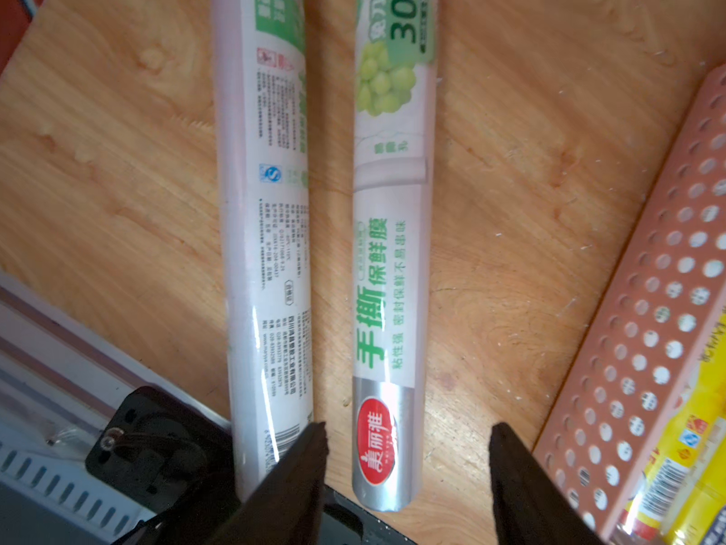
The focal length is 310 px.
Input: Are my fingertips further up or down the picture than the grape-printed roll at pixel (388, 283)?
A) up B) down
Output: B)
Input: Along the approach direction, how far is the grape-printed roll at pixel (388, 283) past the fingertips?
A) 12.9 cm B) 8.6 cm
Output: B)
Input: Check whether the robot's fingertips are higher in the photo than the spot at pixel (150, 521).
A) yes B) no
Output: A)
